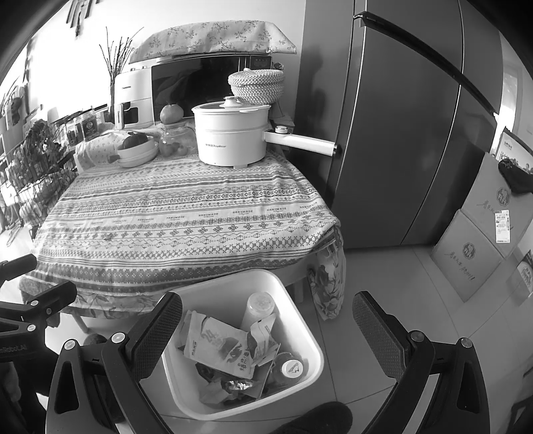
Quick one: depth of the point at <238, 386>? Around 31.0 cm.
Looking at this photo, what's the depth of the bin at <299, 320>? Around 29.5 cm.
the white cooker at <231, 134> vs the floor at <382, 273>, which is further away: The floor.
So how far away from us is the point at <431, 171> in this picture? Around 52.9 cm.
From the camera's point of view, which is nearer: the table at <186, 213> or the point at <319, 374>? The point at <319, 374>.
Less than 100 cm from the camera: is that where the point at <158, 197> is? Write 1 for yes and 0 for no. 1
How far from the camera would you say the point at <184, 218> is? Around 39.1 cm.
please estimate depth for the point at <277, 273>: Around 40.8 cm.
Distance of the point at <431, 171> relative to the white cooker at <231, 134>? Around 67.3 cm.
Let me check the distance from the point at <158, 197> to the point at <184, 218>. Around 13.0 cm.
